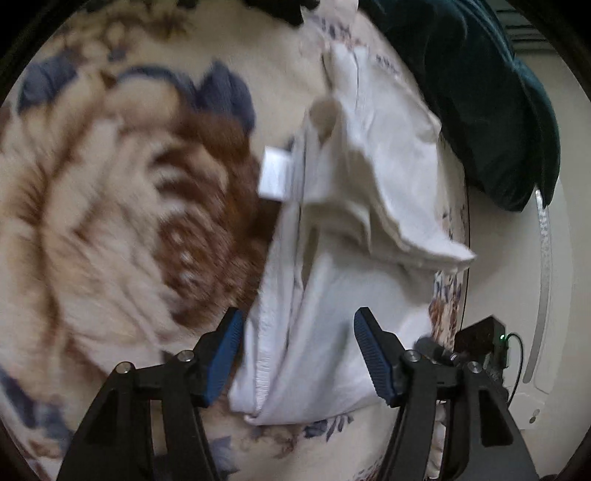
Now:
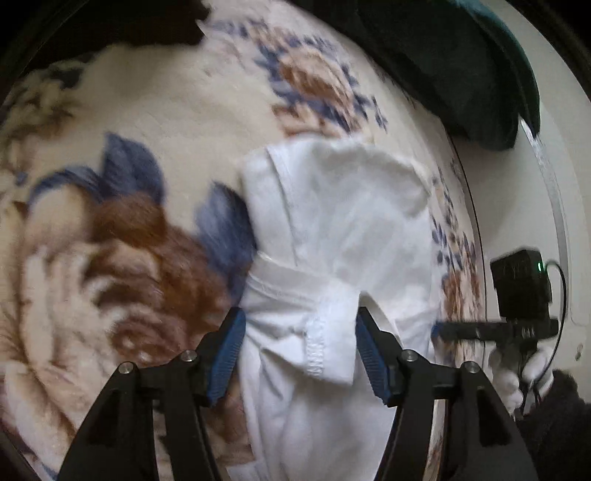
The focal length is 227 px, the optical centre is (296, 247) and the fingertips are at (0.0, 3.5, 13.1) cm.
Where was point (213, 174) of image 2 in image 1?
[293, 131]
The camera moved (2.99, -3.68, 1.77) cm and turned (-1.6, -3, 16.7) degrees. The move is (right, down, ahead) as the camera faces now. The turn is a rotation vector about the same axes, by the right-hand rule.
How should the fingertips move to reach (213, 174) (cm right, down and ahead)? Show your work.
In image 1: (293, 131)
Lens distortion: small
Corrected for the turn = (293, 131) rotated by (1.6, 3, -16.7) degrees = (270, 127)
Shift in x = 270 − 213 = 57 px
Pixels from centre = 270 − 296 = -26 px
Depth = (focal length × move right − pixels from centre × move ahead) ÷ shift = (227 × 2.99 − (-26) × 1.77) ÷ 57 = (678.73 − (-46.02)) ÷ 57 = 724.75 ÷ 57 = 12.7 cm
Right of the camera ≈ -5.1 cm
Down from the camera ≈ -4.4 cm
From the fingertips = (right, down, depth) − fingertips = (-5.1, -4.4, 12.7) − (0.0, 3.5, 13.1) = (-5.1, -7.9, -0.4) cm
Between the fingers? no
